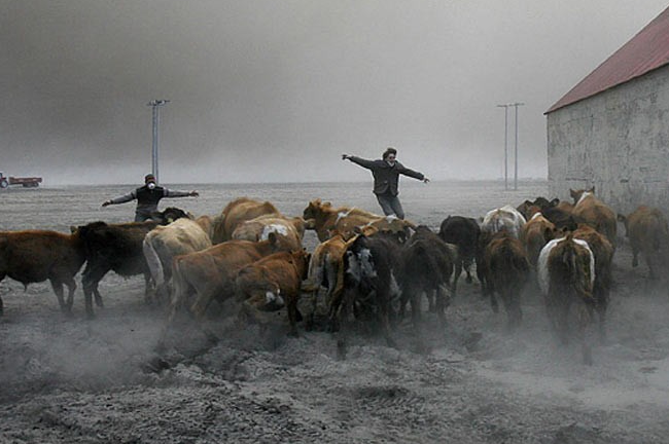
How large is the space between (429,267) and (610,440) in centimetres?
369

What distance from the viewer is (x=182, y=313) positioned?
8.48 meters

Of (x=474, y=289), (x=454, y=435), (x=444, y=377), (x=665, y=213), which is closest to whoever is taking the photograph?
(x=454, y=435)

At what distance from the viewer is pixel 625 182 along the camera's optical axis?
15.8 meters

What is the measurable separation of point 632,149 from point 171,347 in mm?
12162

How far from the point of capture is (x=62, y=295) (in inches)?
370

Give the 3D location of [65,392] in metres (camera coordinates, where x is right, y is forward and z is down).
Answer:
(-2.58, 6.27, 1.63)

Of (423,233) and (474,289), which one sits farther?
(474,289)

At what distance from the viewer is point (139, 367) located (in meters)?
6.91

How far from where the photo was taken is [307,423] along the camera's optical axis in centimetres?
538

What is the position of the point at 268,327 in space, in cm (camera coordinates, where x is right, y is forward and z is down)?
(-83, 819, 132)

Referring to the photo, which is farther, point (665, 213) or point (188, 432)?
point (665, 213)

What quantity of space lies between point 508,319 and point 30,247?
21.3 feet

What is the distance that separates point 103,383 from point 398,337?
11.4 feet

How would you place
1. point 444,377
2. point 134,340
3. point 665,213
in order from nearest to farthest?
point 444,377 → point 134,340 → point 665,213

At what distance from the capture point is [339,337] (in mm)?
7548

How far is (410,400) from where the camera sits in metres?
5.92

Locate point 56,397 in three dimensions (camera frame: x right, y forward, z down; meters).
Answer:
(-2.60, 6.13, 1.64)

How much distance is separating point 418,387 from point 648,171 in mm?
10515

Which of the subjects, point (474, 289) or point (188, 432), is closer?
point (188, 432)

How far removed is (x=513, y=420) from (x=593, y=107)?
14868 millimetres

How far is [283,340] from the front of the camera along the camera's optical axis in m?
7.88

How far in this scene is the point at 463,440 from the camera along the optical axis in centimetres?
506
